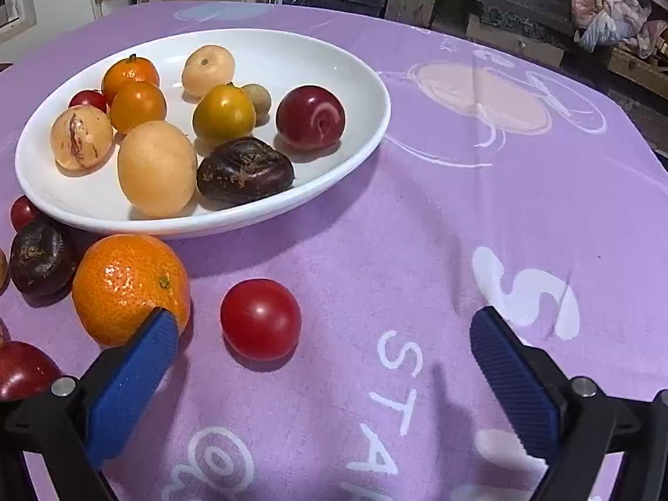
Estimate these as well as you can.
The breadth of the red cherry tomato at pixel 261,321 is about 3.0cm.
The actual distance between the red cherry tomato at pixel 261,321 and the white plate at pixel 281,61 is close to 24.5cm.
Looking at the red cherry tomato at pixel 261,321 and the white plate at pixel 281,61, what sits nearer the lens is the red cherry tomato.
